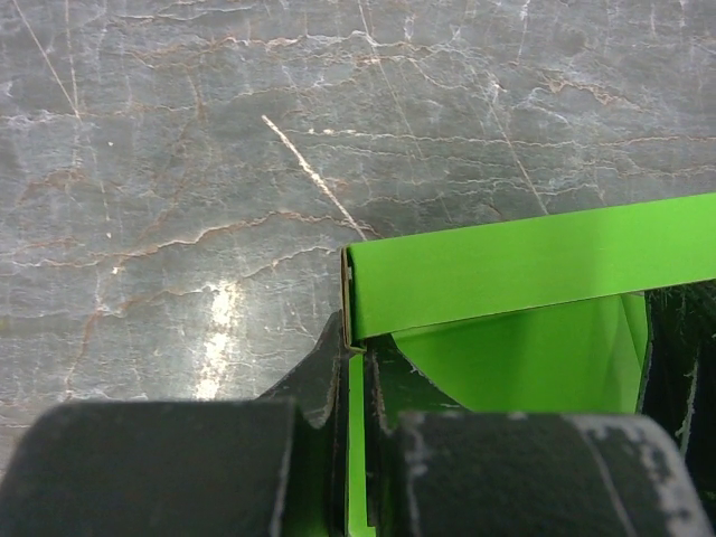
By my estimate, the paper box seen at (526, 264) is 10.8 cm from the camera.
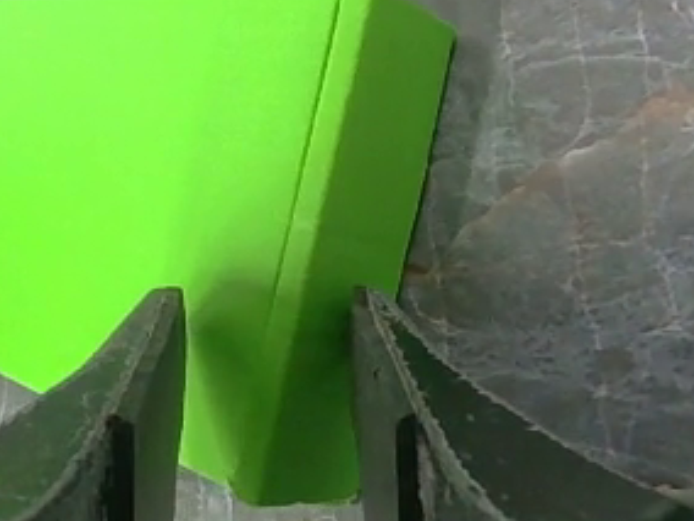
By my estimate, the box seen at (147, 184) is 17.1 cm from the camera.
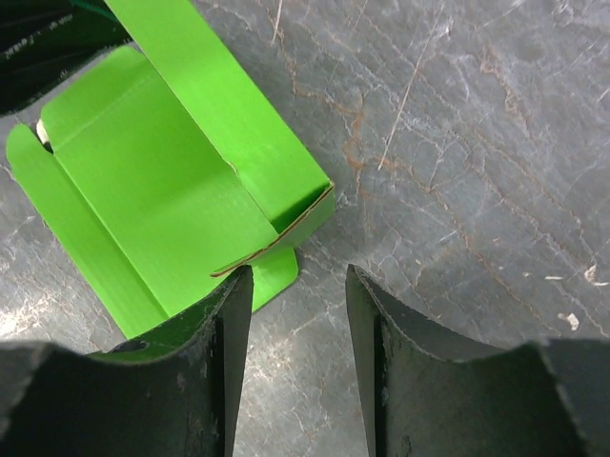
By my estimate, the surface at (319, 316) is 19.6 cm from the camera.
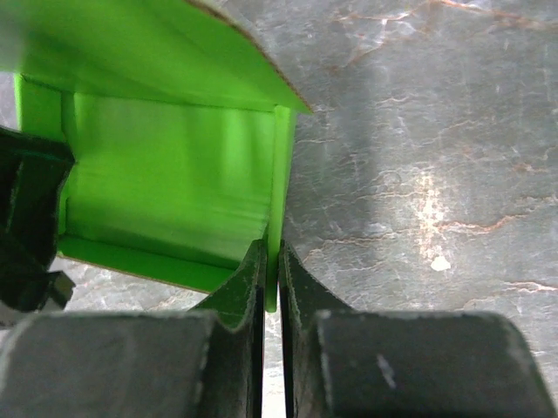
By my estimate, the surface at (447, 158) is 13.7 cm from the camera.
